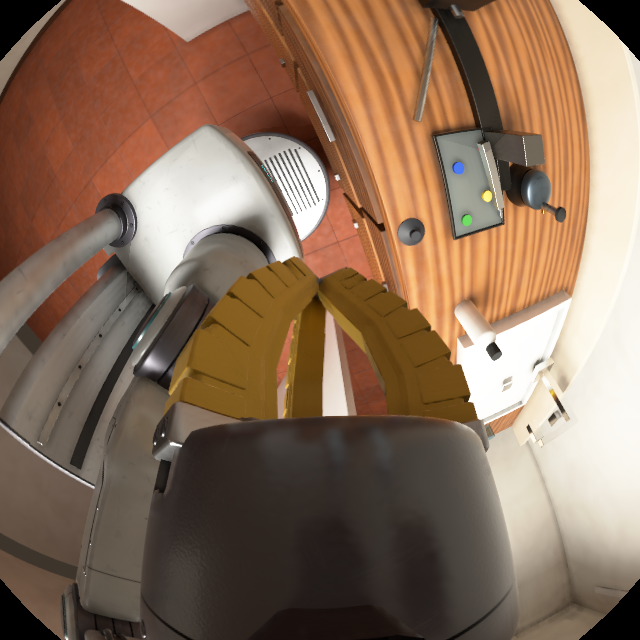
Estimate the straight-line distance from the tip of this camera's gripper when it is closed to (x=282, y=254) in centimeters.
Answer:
22.4

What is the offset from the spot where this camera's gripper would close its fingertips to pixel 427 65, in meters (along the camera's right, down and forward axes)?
(0.184, -0.414, 0.095)

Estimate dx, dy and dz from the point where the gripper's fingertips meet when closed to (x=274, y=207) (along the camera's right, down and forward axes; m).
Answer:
(-0.057, -0.130, 0.161)

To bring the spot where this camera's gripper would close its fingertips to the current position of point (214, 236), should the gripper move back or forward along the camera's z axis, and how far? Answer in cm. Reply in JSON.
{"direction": "forward", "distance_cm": 15.8}

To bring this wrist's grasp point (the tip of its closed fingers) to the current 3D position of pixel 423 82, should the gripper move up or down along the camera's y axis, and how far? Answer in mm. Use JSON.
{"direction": "up", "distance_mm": 385}

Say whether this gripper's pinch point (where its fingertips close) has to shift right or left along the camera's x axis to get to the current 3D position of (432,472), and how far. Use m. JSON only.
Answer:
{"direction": "right", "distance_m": 0.018}

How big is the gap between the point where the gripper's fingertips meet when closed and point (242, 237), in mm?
222

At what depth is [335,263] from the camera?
1.48 meters

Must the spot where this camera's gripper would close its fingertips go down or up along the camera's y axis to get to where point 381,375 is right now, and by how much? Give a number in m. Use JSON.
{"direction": "down", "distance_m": 0.034}

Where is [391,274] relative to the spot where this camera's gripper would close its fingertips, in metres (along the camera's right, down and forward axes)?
(0.190, -0.103, 0.490)

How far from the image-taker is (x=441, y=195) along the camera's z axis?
15.94 inches

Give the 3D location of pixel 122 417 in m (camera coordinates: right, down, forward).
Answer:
(-0.150, 0.074, 0.136)

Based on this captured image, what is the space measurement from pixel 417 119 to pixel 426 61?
125 mm

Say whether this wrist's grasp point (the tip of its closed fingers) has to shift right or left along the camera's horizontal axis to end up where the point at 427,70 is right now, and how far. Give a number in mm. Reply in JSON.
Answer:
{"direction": "right", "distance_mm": 184}

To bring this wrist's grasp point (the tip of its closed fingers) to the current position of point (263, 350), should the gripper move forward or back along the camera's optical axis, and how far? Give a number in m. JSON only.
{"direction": "back", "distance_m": 0.068}

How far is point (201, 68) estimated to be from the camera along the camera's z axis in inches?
26.52

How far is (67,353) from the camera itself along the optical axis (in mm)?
195

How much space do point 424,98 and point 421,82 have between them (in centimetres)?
3.3

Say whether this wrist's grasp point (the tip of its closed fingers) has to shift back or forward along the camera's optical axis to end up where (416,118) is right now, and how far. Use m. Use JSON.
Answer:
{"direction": "forward", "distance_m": 0.166}
